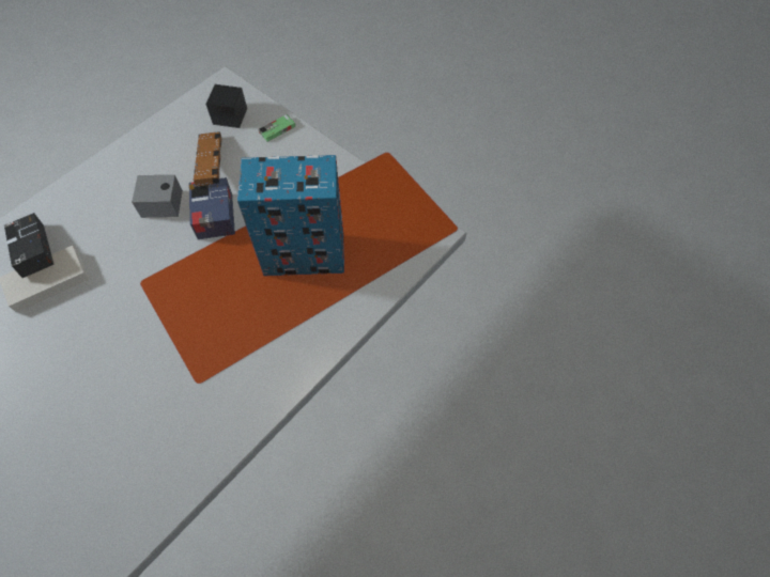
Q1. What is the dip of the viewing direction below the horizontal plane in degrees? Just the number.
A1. 61

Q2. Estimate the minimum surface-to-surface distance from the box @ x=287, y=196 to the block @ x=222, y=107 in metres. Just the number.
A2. 0.261

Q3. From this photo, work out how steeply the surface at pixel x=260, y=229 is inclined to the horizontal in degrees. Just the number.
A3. 90

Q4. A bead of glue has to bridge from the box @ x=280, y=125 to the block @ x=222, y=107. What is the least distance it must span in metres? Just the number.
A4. 0.040

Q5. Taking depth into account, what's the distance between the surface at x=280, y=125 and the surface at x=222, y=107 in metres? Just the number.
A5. 0.108

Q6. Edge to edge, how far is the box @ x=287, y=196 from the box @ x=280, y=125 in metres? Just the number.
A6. 0.216

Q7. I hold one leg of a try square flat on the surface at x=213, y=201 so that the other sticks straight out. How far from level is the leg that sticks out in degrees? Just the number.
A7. 90

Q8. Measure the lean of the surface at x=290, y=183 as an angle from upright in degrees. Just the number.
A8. 90

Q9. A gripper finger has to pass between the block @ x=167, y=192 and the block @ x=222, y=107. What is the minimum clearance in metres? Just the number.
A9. 0.161

